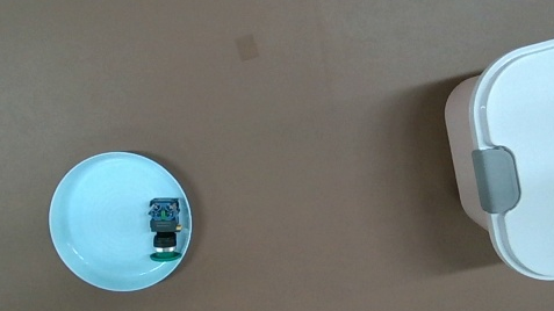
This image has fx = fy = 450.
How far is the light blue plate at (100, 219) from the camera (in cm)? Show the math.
True span ≈ 18.4 cm
Opposite edges: (120, 152), (120, 290)
Apparent span = 290 − 152 = 138 px
Distance from the camera = focal length × true span ÷ apparent span = 450 × 18.4 ÷ 138 = 60.0 cm
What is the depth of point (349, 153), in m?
0.587
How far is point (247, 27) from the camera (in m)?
0.570
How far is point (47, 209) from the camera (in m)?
0.599
